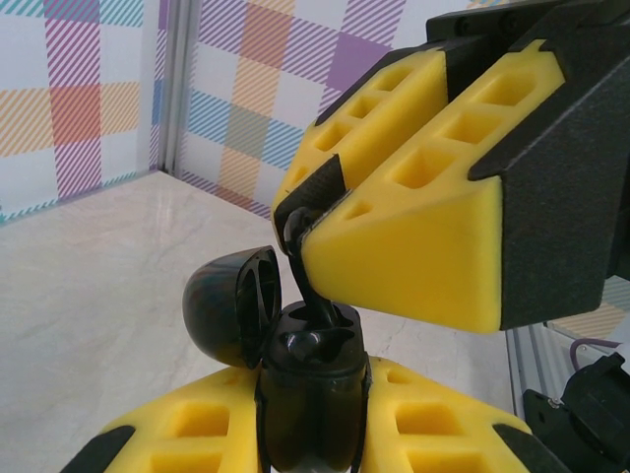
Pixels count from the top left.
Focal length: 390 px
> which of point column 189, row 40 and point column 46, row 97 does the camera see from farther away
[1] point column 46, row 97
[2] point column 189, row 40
2
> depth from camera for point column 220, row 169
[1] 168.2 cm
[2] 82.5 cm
2
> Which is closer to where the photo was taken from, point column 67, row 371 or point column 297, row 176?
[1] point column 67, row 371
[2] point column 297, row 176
2
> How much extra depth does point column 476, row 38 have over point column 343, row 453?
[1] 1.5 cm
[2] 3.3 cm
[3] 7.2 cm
2
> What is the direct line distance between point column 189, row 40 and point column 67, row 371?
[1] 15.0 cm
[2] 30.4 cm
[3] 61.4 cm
3
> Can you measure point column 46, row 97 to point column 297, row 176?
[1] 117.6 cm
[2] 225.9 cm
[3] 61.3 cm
3
